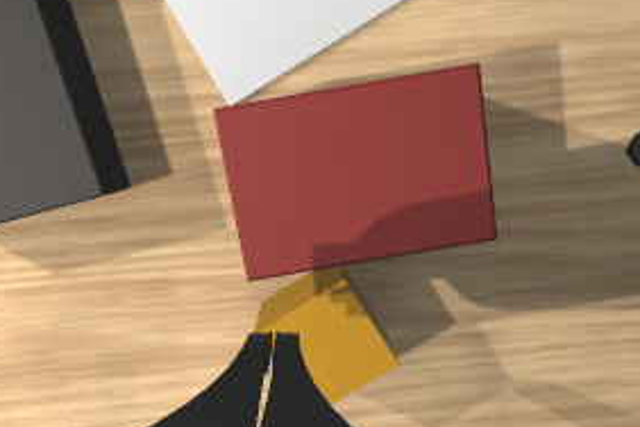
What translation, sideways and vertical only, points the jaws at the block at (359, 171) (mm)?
25 millimetres right, then 46 millimetres up.
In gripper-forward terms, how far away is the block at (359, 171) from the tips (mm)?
16 millimetres.
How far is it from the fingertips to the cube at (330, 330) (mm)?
36 millimetres.
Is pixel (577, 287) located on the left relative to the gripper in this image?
Nope.
